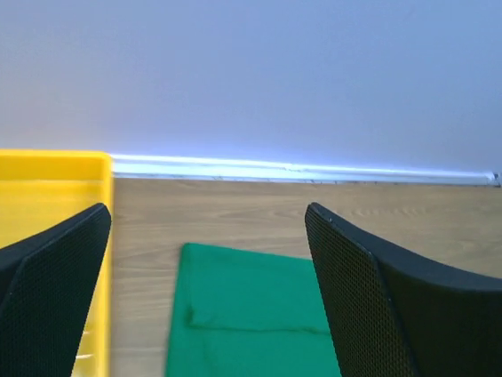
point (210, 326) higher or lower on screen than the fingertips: Lower.
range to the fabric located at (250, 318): 49.1 centimeters.
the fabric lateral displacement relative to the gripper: Right by 4.8 centimeters.
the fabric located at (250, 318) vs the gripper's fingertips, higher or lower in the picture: Lower.
